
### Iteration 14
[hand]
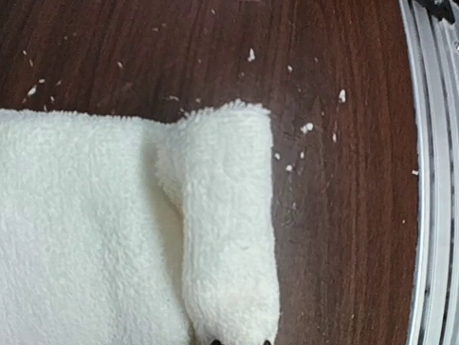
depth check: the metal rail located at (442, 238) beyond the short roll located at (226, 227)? Yes

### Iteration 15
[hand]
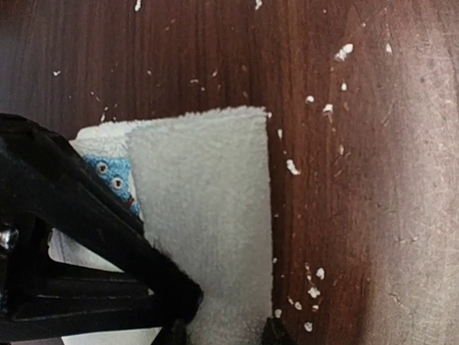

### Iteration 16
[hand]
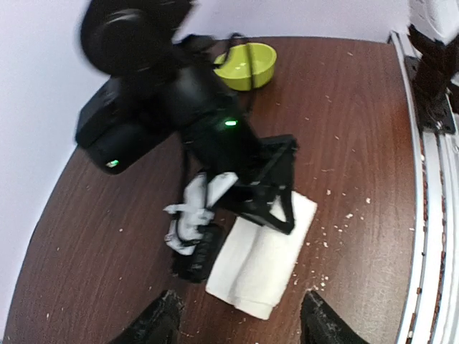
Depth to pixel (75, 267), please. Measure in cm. 34.6 centimeters
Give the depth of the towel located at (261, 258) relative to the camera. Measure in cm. 23.9 centimeters
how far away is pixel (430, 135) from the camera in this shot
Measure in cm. 28.4 centimeters
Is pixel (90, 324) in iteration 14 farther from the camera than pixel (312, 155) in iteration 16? No
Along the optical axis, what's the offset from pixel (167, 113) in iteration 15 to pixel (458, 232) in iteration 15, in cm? -4.2 centimeters

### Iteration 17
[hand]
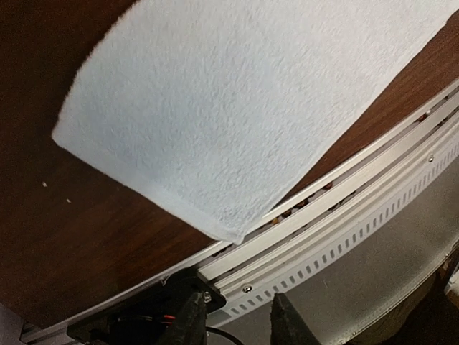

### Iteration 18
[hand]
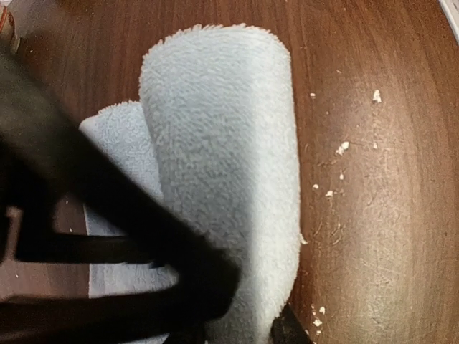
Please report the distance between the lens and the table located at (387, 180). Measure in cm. 9.9 centimeters
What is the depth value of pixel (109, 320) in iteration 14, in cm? 7.7 centimeters
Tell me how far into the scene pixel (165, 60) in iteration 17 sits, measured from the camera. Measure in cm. 12.5 centimeters
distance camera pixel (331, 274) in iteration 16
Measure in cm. 24.6 centimeters
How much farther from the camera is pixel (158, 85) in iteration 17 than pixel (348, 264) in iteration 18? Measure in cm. 2.8 centimeters
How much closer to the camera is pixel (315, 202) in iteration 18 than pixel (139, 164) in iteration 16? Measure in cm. 30.7 centimeters
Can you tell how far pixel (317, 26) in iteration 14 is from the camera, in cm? 15.7 centimeters
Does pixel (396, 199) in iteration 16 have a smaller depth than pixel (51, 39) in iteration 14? No
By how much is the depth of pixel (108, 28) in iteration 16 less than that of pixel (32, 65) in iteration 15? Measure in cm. 7.3 centimeters
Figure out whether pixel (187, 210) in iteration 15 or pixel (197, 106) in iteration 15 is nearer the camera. Pixel (187, 210) in iteration 15
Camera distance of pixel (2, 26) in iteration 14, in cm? 9.5 centimeters
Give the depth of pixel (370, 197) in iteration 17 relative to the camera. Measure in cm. 23.5 centimeters
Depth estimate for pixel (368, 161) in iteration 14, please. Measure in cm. 15.5 centimeters
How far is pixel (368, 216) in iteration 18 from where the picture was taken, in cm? 10.1 centimeters
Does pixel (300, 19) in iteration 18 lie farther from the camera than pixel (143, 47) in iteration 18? No
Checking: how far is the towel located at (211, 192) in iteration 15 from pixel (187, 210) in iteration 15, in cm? 0.8 centimeters
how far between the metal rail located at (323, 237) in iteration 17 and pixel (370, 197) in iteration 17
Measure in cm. 6.9 centimeters
